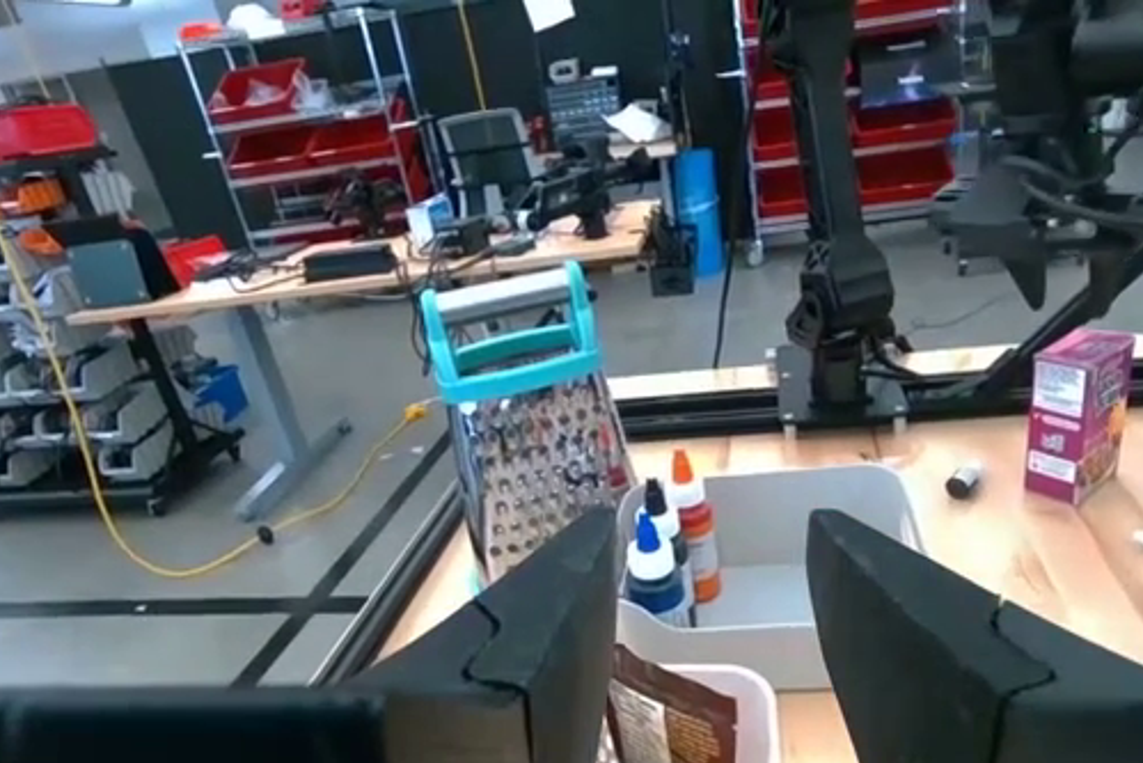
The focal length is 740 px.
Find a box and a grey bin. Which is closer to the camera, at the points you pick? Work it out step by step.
Box: at (1084, 365), depth: about 53.9 cm
Grey bin: at (752, 633), depth: about 43.5 cm
Compare the depths: 43.5 < 53.9
Answer: grey bin
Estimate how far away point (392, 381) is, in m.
3.729
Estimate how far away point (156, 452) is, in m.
2.790
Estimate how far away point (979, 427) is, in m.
0.722
